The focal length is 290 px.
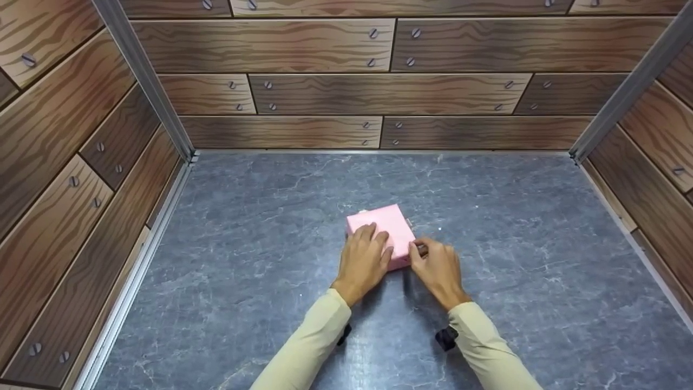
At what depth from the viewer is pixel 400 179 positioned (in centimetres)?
80.8

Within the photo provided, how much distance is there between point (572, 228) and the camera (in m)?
0.704

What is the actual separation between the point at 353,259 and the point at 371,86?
0.455 metres

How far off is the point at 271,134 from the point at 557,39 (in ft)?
2.439

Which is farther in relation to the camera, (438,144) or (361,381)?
(438,144)

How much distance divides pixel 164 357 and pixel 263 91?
624 mm

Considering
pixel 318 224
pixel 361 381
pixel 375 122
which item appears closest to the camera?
pixel 361 381

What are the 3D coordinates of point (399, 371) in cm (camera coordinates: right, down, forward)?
(11.4, 32.5, 52.2)

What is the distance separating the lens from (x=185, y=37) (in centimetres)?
67.0

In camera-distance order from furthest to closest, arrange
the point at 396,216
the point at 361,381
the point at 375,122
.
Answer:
1. the point at 375,122
2. the point at 396,216
3. the point at 361,381

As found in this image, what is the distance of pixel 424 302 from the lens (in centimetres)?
59.7

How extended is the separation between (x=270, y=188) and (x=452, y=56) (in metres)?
0.558

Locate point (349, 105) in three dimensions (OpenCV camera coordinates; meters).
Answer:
(0.038, -0.225, 0.800)

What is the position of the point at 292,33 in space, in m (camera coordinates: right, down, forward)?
(-0.096, -0.349, 0.661)

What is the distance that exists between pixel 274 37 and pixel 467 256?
2.161ft

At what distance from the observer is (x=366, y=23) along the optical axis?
639mm

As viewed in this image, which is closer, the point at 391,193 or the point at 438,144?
the point at 391,193

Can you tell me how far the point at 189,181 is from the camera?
0.824m

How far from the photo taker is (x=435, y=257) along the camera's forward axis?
519 mm

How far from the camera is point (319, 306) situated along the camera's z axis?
0.460 metres

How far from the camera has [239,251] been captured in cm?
67.7

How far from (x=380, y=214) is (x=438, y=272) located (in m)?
0.188

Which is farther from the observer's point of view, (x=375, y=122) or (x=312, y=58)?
(x=375, y=122)
